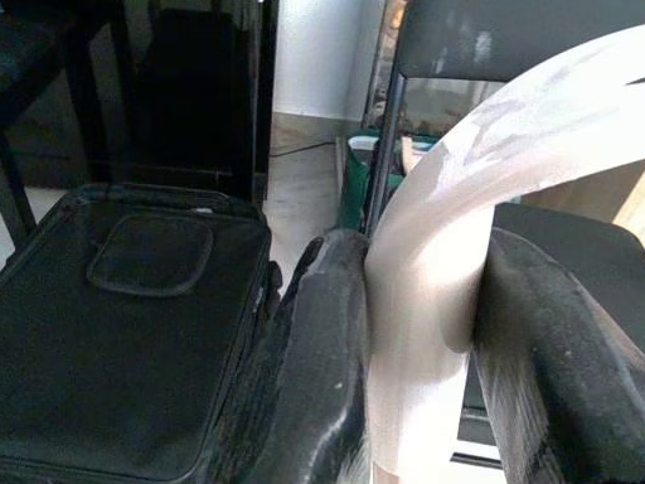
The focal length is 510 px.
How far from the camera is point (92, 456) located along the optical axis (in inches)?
22.20

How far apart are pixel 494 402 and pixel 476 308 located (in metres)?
0.016

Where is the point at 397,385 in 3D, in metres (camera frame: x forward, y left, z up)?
(0.092, -0.014, -0.026)

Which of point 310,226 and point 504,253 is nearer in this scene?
point 504,253

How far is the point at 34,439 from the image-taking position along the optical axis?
568 millimetres

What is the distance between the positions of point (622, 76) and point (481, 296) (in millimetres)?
38

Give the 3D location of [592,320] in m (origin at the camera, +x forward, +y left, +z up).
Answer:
(0.063, -0.034, -0.010)

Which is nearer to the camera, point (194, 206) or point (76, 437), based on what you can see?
point (76, 437)

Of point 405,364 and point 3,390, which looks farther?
point 3,390

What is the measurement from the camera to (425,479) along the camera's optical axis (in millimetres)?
115

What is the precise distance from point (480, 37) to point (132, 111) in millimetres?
666

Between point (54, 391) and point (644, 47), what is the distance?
680mm

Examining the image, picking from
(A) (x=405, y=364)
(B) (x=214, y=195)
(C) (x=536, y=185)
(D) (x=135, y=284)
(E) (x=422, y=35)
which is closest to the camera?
(C) (x=536, y=185)

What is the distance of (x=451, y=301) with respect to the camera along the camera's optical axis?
0.267 feet

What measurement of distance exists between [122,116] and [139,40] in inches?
6.19

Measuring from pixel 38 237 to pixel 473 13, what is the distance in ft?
2.270

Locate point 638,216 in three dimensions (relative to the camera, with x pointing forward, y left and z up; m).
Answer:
(1.003, -0.636, 0.052)

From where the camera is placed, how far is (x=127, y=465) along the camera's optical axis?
1.841ft

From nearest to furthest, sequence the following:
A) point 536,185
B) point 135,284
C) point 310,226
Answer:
point 536,185 → point 135,284 → point 310,226

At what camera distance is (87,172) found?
1.064 metres

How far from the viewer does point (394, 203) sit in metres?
0.078

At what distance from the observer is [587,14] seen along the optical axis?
1.766 ft

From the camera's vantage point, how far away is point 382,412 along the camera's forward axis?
0.098 meters
